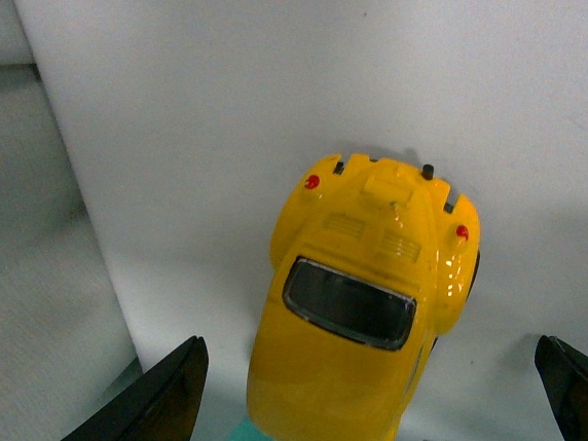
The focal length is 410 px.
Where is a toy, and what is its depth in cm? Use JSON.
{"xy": [361, 318], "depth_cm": 7.7}
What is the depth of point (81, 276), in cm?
14.9
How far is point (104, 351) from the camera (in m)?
0.165
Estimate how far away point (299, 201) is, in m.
0.089
